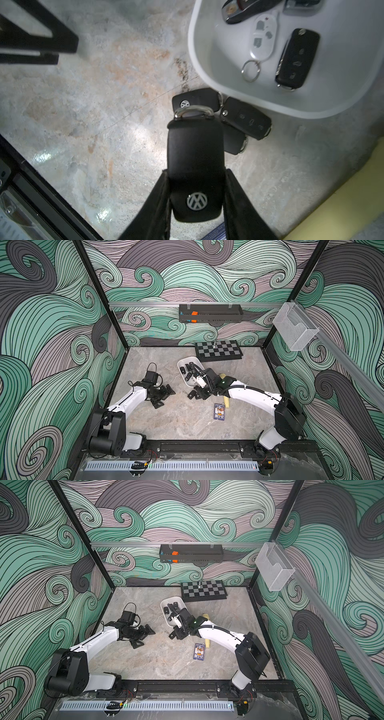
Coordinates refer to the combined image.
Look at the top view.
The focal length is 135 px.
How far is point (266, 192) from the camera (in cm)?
18.7
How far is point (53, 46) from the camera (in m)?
0.115
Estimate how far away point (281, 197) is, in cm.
18.5
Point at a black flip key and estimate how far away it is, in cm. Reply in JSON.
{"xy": [297, 59], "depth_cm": 16.7}
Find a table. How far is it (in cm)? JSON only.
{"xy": [103, 104], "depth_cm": 21.2}
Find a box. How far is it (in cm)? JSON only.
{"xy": [219, 62], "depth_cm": 19.1}
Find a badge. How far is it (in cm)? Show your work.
Position in the image: (196, 202)
Endpoints: (186, 201), (207, 201)
Span in pixels = 207 - 186 = 21 px
Real span: about 1.2 cm
Depth = focal length * real span / span in pixels = 135 * 1.2 / 21 = 7.7 cm
